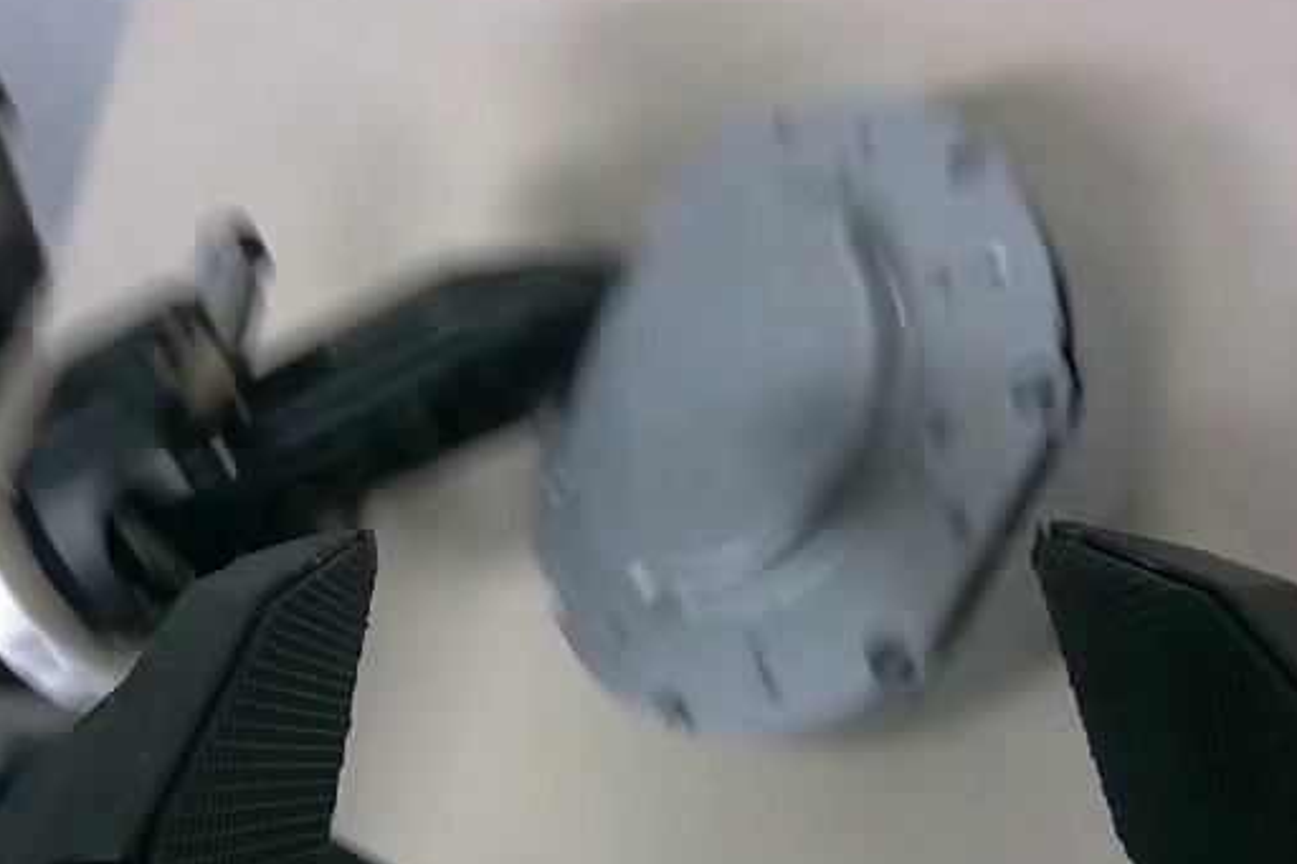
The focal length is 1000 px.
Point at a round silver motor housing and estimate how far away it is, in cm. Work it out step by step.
Position in the image: (822, 411)
Opposite edges: (654, 713), (968, 125)
Apparent size = sqrt((968 - 654)^2 + (713 - 125)^2) = 667 px
Actual size ≈ 9.0 cm
Distance = focal length * actual size / apparent size = 1000 * 9.0 / 667 = 13.5 cm
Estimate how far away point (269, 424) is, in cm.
16.3
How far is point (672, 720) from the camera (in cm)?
14.0
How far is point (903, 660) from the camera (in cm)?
11.7
